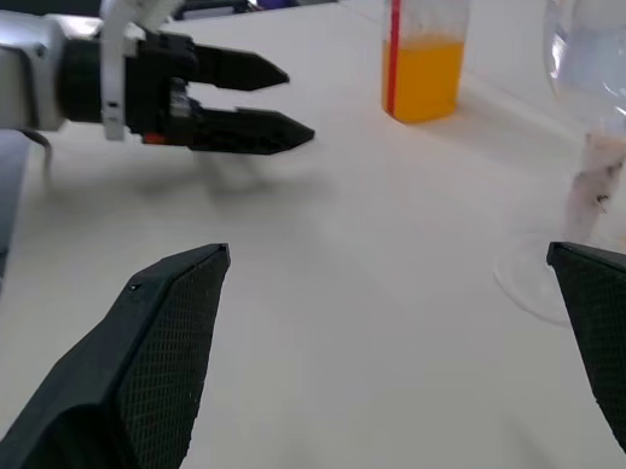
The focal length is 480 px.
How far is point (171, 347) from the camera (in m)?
0.07
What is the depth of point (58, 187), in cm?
30.3
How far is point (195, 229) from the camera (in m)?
0.27
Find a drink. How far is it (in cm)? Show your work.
Position in the image: (424, 90)
Edge pixels: (423, 35), (423, 121)
Size in the image = 121 - 35 = 86 px
Real size ≈ 6.6 cm
Distance from the camera = focal length · real size / size in the image = 480 · 6.6 / 86 = 36.8 cm
